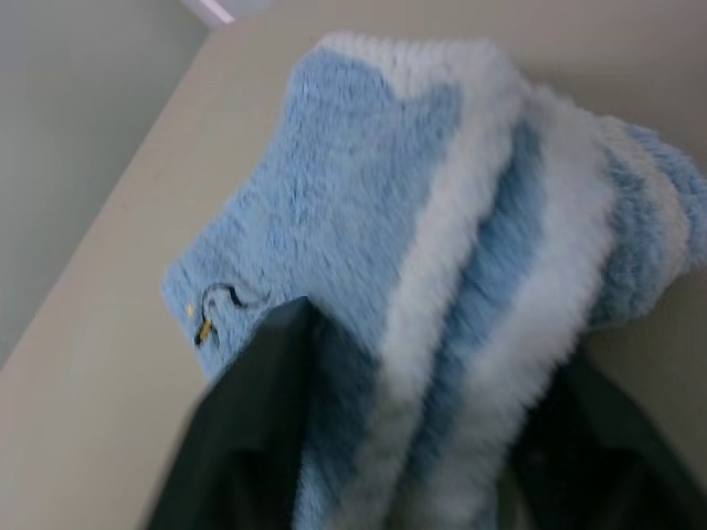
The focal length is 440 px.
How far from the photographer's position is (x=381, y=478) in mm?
73

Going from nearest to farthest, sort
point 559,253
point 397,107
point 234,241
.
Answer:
point 559,253 → point 397,107 → point 234,241

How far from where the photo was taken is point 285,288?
0.342ft

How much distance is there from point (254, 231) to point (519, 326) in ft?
0.280

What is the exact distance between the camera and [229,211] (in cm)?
14.3

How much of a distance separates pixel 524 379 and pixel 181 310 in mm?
111

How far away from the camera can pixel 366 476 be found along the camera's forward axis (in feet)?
0.241

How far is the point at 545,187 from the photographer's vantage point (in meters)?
0.067

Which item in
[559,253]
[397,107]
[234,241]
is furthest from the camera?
[234,241]

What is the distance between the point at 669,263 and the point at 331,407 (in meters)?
0.063

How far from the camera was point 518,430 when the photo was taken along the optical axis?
66mm

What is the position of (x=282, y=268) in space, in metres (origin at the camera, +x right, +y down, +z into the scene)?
(-0.016, 0.001, 0.110)

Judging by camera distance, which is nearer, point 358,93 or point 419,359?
point 419,359

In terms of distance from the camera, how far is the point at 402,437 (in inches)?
2.81

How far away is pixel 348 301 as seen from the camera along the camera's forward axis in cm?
8.2

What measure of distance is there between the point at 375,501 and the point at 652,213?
68 millimetres

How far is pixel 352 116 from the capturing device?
0.106m

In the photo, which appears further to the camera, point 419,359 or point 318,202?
point 318,202

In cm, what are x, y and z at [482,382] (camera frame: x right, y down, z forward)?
(2.0, 1.8, 6.7)

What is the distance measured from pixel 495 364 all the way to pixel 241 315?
7.3 centimetres

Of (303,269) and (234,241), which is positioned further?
(234,241)

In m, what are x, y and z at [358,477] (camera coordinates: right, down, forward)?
(0.002, 0.036, 0.074)

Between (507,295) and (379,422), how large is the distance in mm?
29
